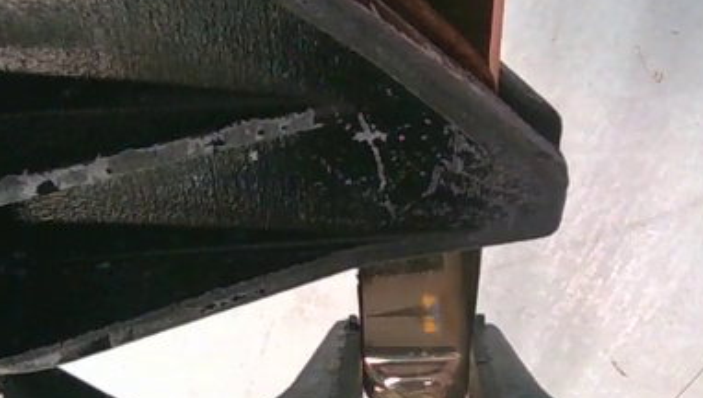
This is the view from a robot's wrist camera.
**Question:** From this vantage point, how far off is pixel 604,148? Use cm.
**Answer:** ~20.0 centimetres

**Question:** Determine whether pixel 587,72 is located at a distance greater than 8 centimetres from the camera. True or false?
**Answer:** True

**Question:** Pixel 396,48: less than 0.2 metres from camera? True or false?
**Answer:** True

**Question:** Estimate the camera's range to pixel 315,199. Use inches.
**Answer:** ~3.9 inches

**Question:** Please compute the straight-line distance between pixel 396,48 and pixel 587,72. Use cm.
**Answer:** ~12.2 centimetres

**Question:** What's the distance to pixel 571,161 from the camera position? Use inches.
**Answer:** ~8.0 inches

